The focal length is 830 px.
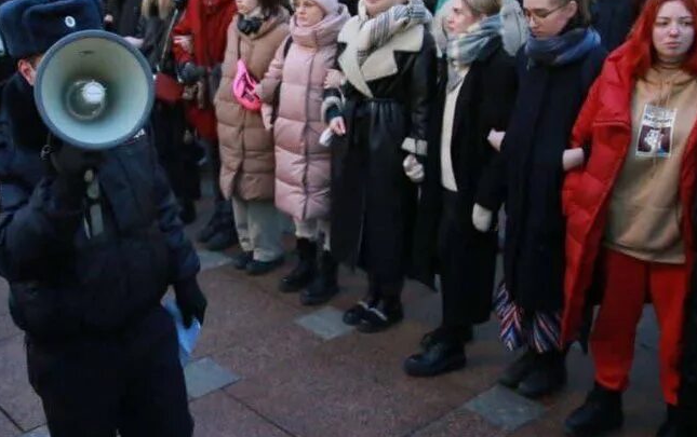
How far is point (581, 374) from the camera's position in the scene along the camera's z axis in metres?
4.51

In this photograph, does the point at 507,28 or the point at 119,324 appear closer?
the point at 119,324

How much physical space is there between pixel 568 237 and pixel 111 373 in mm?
2093

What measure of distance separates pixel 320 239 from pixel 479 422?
1.61 metres

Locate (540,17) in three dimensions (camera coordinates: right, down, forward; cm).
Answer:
(82, -87, 365)

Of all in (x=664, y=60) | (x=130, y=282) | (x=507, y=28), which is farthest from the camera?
(x=507, y=28)

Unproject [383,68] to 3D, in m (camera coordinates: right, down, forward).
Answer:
(0.18, -0.78, 4.34)

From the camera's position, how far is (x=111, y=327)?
98.6 inches

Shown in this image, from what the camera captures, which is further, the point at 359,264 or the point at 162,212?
the point at 359,264

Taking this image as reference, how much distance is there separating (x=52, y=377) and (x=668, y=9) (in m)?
2.64

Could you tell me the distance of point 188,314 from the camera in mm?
2945

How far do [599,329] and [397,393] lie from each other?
102 centimetres

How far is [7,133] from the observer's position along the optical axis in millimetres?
2358

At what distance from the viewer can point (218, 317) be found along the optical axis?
497cm

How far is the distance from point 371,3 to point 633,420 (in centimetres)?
237

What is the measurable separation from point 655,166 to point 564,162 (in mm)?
351

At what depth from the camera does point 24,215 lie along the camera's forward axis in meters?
2.10

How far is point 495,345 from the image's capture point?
15.6 feet

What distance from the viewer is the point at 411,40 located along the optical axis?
429 centimetres

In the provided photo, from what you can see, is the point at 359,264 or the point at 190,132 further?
the point at 190,132

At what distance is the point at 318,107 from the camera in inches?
190

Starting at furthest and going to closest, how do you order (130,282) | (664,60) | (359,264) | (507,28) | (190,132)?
(190,132), (359,264), (507,28), (664,60), (130,282)

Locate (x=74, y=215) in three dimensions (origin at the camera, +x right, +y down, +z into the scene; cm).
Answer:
(-69, -1, 203)
